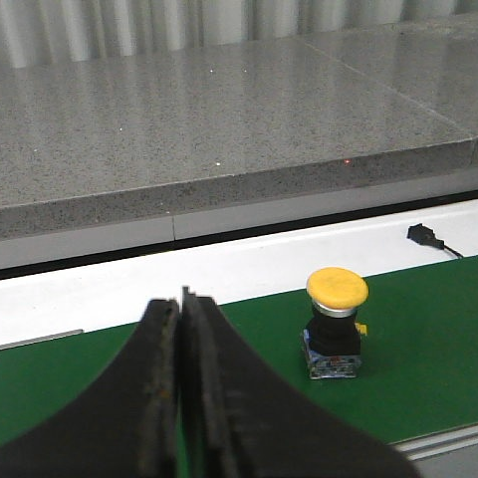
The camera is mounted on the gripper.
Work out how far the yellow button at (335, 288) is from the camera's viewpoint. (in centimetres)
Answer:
Roughly 31.0 centimetres.
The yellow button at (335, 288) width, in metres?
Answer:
I'd say 0.036 metres.
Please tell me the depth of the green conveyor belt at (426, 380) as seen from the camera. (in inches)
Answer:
13.3 inches from the camera.
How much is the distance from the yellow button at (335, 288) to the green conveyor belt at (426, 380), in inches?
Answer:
It's about 4.0 inches.
